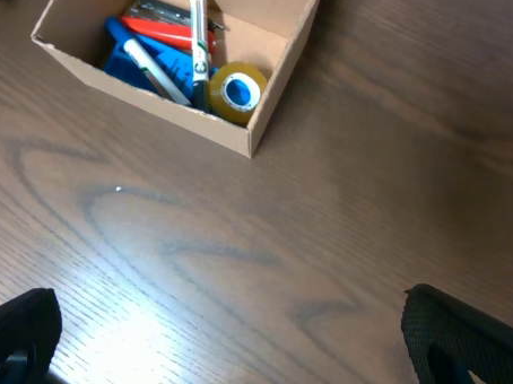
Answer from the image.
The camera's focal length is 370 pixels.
How much do the fingers need to go left or right to get in line with the tape roll? Answer in centimetres.
0.9 centimeters to the right
Say whether the box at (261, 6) is left of the gripper.
1) No
2) Yes
1
Still short of the tape roll after the jaws advance 48 centimeters straight ahead?
1) Yes
2) No
2
